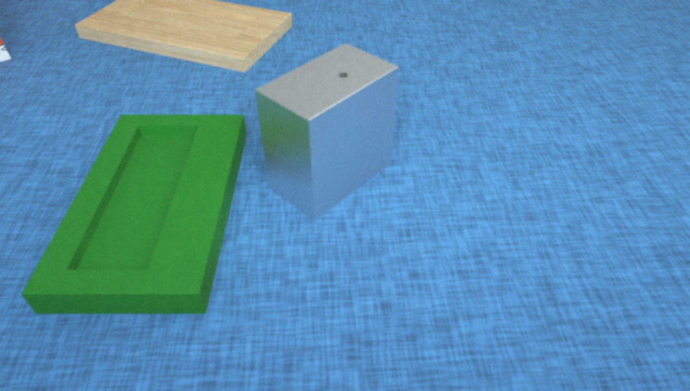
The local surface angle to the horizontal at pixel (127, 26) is 0 degrees.
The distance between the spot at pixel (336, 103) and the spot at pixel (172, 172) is 0.123 metres.
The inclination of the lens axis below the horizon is 44 degrees.
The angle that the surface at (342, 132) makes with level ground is 90 degrees.
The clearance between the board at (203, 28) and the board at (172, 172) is 0.087 metres.
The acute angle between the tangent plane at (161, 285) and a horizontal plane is 0 degrees.
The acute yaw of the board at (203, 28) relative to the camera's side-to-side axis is 21 degrees.
